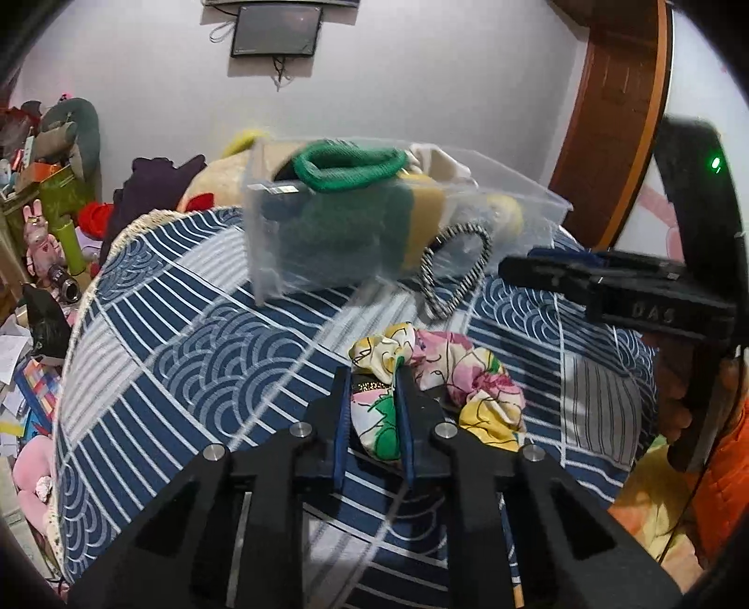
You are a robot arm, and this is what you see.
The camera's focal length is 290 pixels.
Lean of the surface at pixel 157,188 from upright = 63°
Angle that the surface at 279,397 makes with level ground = 0°
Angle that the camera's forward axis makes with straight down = 47°
